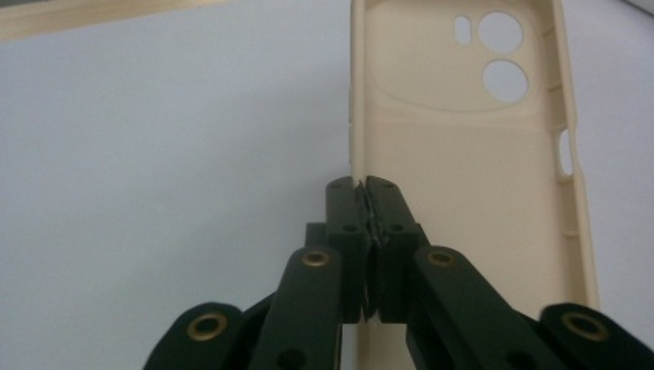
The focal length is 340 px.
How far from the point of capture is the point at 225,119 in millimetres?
210

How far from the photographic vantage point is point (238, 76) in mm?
231

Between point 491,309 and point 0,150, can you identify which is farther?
point 0,150

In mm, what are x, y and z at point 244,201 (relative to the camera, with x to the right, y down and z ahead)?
(-44, 8, 179)

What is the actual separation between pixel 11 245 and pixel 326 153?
0.532 feet

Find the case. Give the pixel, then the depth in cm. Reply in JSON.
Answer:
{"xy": [463, 162], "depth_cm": 11.3}

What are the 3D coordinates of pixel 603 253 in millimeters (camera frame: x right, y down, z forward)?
(146, 36, 175)

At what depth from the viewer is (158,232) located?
16.7cm

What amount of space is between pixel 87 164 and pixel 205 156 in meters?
0.06

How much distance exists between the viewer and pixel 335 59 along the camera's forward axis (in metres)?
0.25

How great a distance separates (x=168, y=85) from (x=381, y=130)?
16.4cm

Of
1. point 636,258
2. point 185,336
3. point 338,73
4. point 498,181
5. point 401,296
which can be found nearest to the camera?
point 185,336

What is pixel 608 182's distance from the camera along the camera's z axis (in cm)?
20.2

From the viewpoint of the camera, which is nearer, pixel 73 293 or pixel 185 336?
pixel 185 336

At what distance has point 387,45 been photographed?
0.439 feet

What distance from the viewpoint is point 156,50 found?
9.44 inches

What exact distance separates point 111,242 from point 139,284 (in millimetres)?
28

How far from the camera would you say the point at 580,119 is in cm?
23.1
